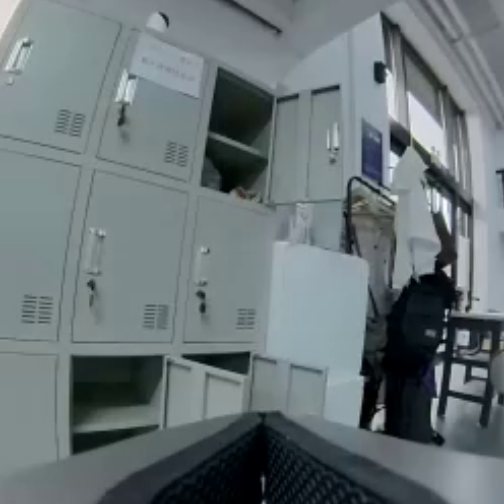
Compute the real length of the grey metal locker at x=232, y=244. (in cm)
42.6 centimeters.
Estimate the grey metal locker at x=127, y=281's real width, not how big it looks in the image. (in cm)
25.0 centimeters.
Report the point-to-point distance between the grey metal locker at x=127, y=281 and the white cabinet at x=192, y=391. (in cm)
32.8 centimeters.
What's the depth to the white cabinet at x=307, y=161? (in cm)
96.5 centimeters.
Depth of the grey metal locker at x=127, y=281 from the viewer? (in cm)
74.1 centimeters.
